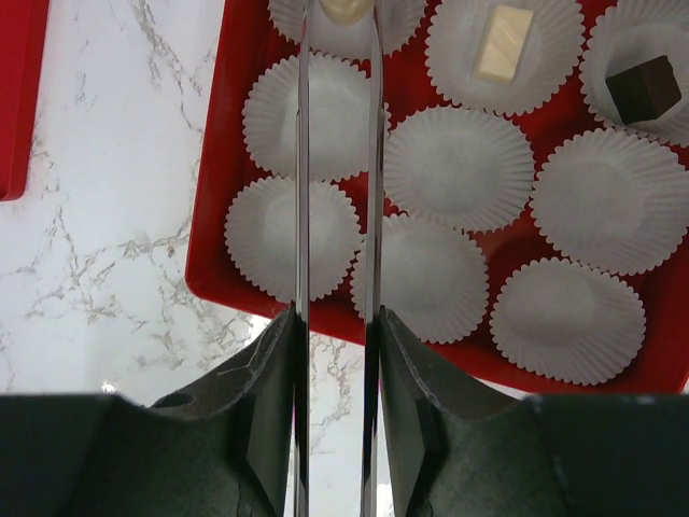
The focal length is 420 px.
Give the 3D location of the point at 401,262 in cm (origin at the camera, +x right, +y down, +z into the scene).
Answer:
(3.5, 0.2, 25.0)

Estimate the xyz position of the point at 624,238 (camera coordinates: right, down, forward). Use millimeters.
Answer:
(147, -11, 216)

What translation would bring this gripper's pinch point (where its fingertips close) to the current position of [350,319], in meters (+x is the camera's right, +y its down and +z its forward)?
(0.006, 0.013, 0.089)

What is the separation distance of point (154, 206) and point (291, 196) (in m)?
0.100

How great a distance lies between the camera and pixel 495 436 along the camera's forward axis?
0.045 metres

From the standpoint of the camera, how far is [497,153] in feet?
0.711

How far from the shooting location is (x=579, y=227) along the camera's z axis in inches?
8.49

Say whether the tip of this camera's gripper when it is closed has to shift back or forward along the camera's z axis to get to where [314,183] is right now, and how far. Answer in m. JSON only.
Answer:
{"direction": "forward", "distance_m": 0.087}

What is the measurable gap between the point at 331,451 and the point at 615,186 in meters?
0.244

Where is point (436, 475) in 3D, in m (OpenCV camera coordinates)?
(0.014, 0.032, 0.062)

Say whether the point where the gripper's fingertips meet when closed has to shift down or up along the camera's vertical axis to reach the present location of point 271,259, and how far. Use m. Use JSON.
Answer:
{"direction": "up", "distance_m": 0.021}

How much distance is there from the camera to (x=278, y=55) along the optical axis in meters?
0.231

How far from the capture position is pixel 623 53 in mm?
205

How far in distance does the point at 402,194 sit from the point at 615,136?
0.355ft

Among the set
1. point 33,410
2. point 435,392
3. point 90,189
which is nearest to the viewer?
point 33,410

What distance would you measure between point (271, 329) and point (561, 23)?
200 millimetres

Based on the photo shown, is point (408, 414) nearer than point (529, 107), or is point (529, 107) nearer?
point (408, 414)

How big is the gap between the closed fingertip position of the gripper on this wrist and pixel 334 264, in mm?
97

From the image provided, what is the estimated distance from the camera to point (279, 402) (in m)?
0.100

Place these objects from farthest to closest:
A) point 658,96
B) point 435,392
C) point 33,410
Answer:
1. point 658,96
2. point 435,392
3. point 33,410

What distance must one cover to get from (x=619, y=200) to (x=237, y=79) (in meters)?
0.207

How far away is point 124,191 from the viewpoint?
281 millimetres

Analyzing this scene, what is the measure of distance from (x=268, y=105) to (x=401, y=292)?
0.133m

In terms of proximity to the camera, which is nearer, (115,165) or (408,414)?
(408,414)

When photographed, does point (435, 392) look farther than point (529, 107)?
No

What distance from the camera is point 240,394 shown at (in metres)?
0.076

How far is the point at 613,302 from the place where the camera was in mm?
224
